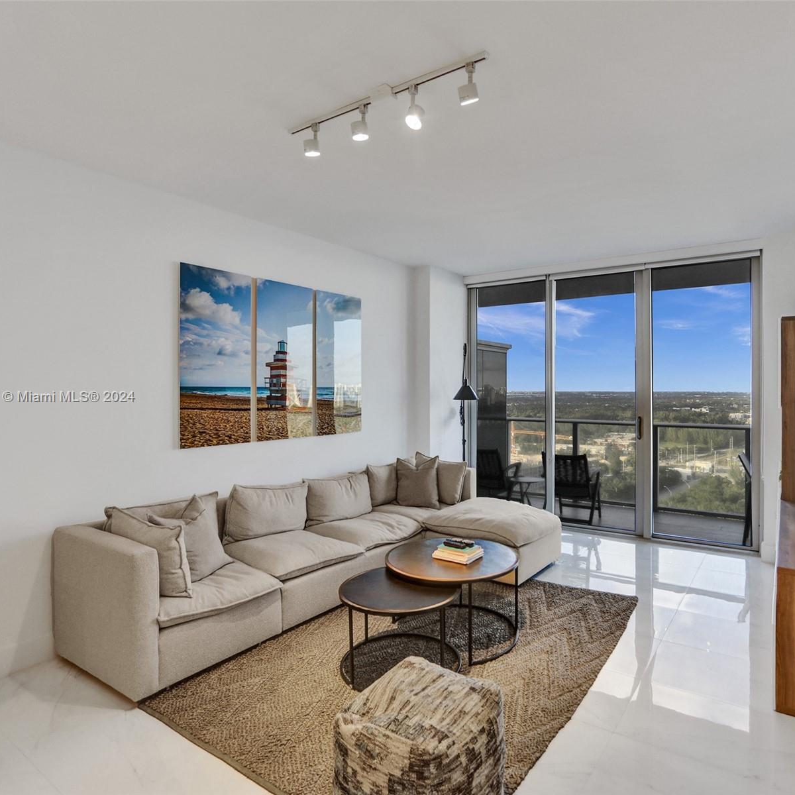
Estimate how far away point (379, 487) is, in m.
4.863
